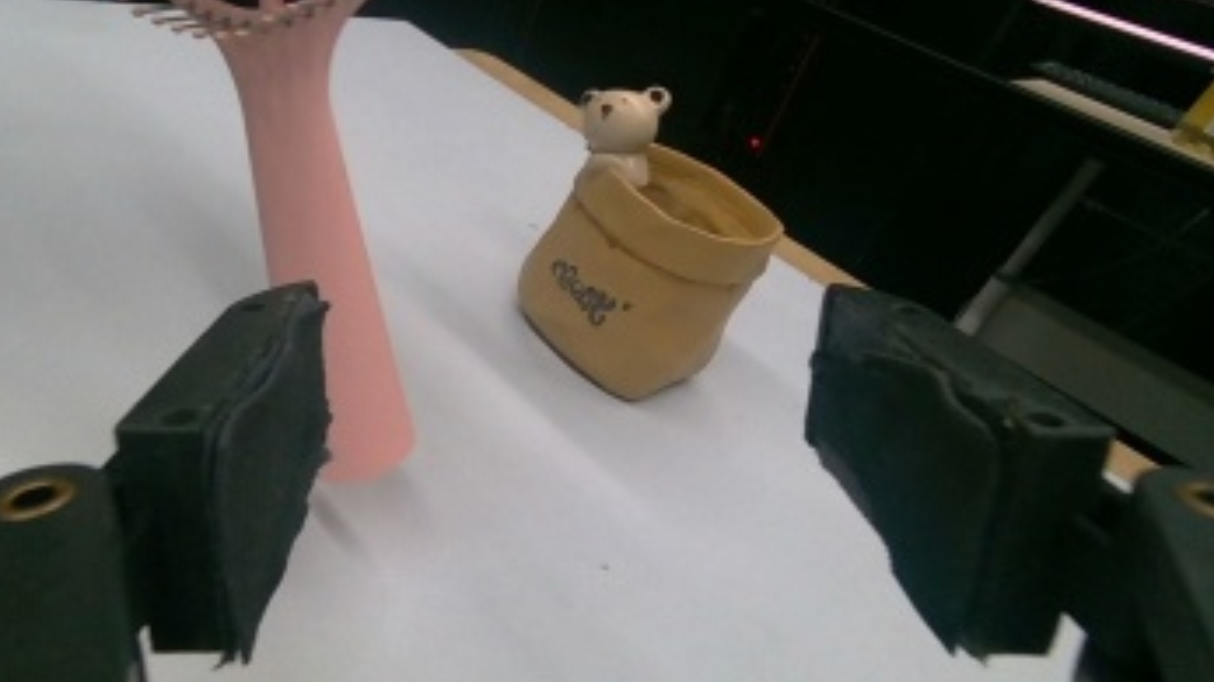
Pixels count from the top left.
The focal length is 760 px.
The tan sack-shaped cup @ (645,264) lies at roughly 27 cm from the camera.
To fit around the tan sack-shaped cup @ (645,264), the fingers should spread 7 cm.
